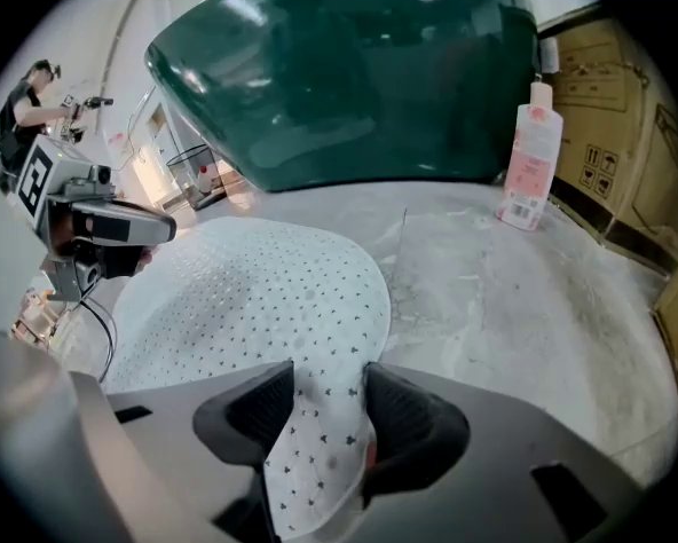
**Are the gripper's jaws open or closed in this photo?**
Partly open

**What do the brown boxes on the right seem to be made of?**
Cardboard

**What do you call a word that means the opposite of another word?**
An antonym

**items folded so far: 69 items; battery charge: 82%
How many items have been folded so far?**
69 items

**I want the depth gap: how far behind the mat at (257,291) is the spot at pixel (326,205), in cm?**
Approximately 15.8 cm

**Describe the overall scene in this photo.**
A gripper with black fingertips reaches over a pale surface where a white piece with a small dark pattern lies. A large glossy green object, a pink and white bottle and brown boxes stand beyond it. On the left there is another gripper-like device, and a person dressed in dark clothing is in the background.

